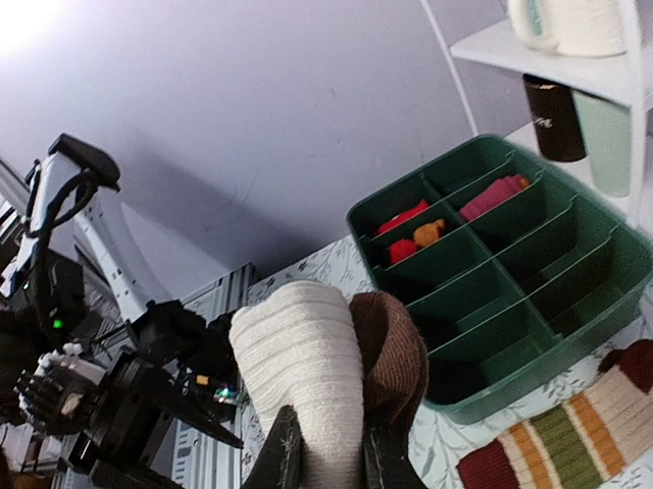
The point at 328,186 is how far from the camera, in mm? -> approx. 596 mm
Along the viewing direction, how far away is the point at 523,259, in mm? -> approx. 321 mm
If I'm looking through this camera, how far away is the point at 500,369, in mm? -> approx. 292 mm
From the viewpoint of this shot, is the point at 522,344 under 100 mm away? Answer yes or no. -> no
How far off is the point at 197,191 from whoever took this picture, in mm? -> approx. 579 mm
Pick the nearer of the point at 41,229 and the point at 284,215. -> the point at 41,229
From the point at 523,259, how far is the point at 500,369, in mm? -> approx. 115 mm
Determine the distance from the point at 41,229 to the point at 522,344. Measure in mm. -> approx. 495 mm
